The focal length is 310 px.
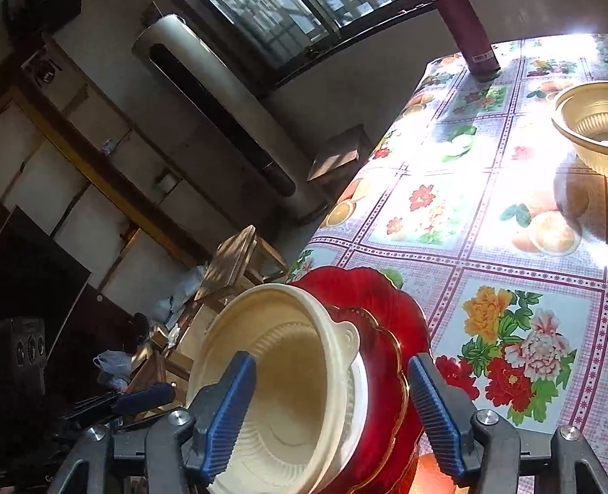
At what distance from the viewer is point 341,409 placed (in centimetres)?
11.2

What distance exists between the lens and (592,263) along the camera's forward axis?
0.451ft

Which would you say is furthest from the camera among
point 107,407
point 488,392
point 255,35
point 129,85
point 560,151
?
point 255,35

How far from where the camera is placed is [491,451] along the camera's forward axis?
0.174ft

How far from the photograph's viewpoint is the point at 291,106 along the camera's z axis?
1808 millimetres

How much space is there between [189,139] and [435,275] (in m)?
1.864

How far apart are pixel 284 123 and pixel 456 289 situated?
1978 millimetres

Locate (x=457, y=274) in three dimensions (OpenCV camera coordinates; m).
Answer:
(0.118, 0.020, 0.213)

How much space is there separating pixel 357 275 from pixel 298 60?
1781mm

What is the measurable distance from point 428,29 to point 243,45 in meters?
1.226

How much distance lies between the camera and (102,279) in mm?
1619

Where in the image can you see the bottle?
(464, 20)

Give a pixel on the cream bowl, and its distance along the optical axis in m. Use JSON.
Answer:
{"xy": [281, 403], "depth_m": 0.173}

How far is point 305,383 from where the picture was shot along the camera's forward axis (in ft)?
0.550

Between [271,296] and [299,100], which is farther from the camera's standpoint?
[299,100]

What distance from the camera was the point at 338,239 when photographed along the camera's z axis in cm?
33.2

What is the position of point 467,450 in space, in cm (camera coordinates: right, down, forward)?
(4.3, 5.3, 5.9)

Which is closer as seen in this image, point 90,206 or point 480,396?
point 480,396

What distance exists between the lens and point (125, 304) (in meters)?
1.710
